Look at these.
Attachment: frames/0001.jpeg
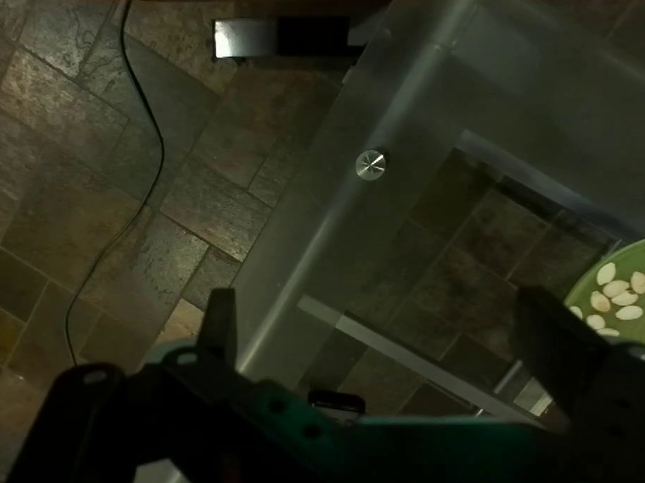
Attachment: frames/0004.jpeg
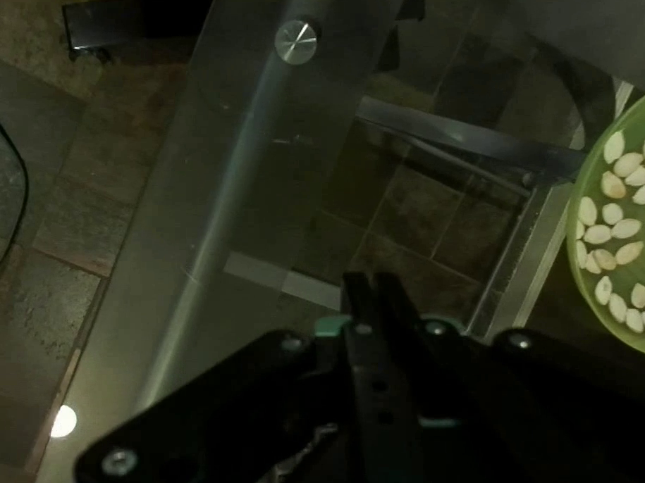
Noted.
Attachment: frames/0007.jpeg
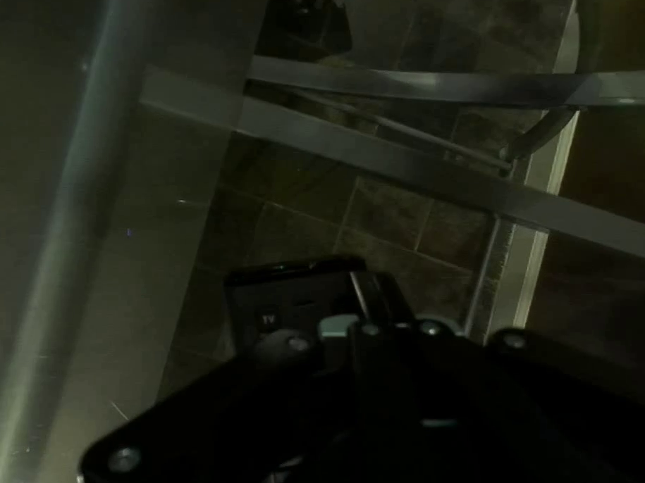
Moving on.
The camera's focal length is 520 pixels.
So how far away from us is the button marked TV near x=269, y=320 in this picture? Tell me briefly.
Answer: Somewhere near 17.1 cm.
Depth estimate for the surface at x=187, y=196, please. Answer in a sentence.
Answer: That's 20.4 cm.
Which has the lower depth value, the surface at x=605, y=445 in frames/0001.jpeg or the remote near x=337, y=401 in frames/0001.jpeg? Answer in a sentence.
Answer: It looks like the surface at x=605, y=445 in frames/0001.jpeg is nearer.
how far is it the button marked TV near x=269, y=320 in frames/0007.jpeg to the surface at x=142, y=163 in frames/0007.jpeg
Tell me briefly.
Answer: Around 8.3 cm, point to point.
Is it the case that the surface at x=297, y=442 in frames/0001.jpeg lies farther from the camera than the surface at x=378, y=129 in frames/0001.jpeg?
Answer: no
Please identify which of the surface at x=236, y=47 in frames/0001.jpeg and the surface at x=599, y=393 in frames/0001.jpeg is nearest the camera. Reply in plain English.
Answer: The surface at x=599, y=393 in frames/0001.jpeg, by the look of it.
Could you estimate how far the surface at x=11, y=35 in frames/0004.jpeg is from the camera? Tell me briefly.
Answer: 94.0 cm or so.
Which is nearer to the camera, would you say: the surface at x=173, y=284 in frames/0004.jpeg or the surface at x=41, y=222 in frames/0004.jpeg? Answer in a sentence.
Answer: The closer one is the surface at x=173, y=284 in frames/0004.jpeg.
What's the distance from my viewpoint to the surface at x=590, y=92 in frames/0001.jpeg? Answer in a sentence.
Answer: It's roughly 41.9 cm from the lens.
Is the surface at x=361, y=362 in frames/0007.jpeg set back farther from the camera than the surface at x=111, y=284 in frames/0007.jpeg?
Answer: no
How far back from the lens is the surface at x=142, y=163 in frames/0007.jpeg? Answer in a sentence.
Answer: It's 19.9 cm away.
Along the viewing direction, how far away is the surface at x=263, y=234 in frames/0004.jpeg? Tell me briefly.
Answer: Somewhere near 32.4 cm.
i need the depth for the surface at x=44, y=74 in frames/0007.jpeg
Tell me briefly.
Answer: Around 18.4 cm.
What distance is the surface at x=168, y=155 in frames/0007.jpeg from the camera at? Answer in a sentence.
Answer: The camera is 20.2 cm from the surface at x=168, y=155 in frames/0007.jpeg.
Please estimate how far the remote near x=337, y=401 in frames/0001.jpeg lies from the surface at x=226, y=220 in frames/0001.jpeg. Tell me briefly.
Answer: 83.9 cm
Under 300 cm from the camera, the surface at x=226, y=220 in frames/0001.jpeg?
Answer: yes
